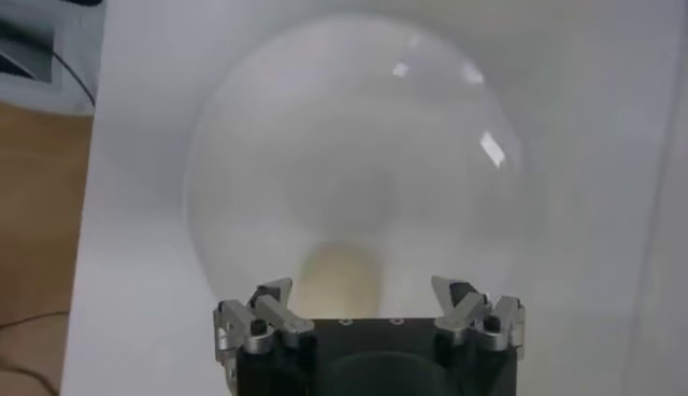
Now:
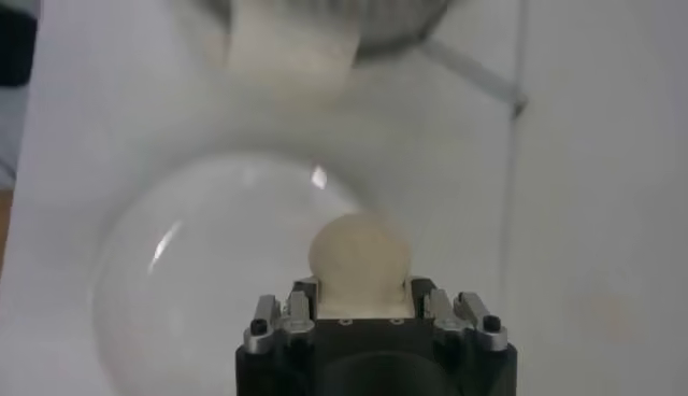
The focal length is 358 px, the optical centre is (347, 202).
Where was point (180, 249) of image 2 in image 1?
[282, 141]
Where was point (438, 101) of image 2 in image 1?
out of view
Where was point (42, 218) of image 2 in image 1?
[132, 93]
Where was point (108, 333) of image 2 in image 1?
[201, 230]
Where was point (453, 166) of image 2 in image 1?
[607, 69]
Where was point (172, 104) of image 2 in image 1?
out of view
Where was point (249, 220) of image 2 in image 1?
[362, 113]
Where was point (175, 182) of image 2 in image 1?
[281, 57]
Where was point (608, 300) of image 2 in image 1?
out of view
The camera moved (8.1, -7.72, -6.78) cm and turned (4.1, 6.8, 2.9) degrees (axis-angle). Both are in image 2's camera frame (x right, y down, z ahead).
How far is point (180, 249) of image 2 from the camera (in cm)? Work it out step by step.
Same point in image 1: (282, 141)
Lens distortion: small
With the camera's turn undone = (282, 141) rotated by (-4.1, -6.8, -2.9) degrees = (235, 170)
Disparity in y = 170 - 249 = -79 px
Pixels from centre = 170 - 202 = -32 px
Depth = (focal length * move down - pixels from centre * move ahead) / disparity = (358 * (-7.72) - (-32) * (-6.78)) / (-79) = (-2763.76 - 216.96) / (-79) = -2980.72 / (-79) = 37.7 cm
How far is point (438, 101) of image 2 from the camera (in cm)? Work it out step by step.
Same point in image 1: out of view, so can't triangulate
Estimated depth: about 48.1 cm
